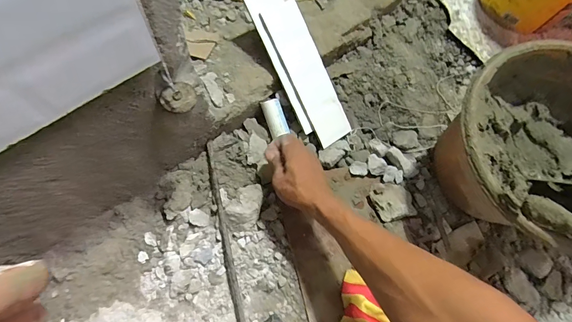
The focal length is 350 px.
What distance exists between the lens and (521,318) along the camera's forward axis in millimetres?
280

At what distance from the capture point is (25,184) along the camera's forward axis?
0.363 meters

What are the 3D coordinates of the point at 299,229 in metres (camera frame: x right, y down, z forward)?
(0.020, 0.109, 0.560)

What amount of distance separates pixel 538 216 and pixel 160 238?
0.499 metres

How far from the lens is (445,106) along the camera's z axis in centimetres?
67.6

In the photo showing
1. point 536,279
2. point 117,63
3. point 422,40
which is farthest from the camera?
point 422,40

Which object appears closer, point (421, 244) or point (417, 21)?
point (421, 244)

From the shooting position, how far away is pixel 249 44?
2.015ft

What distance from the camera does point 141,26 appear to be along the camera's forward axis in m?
0.293

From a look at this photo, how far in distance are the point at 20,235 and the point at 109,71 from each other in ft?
0.876

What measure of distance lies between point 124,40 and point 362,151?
1.484 ft

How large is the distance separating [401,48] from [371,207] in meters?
0.345

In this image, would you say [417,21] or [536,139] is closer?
[536,139]

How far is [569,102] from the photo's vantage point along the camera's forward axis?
0.535m

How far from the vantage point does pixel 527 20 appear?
2.186ft

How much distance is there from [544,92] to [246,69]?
475 mm

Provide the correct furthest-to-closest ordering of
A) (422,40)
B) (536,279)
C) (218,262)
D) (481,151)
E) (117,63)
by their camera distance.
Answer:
(422,40)
(536,279)
(218,262)
(481,151)
(117,63)

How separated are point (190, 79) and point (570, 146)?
0.583 metres

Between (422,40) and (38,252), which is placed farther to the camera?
(422,40)

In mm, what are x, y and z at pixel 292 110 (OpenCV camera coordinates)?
(10, -88, 602)

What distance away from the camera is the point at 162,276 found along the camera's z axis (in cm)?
50.5

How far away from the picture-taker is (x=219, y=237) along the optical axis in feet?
1.771

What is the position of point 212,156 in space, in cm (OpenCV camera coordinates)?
(-12.3, -0.8, 57.2)
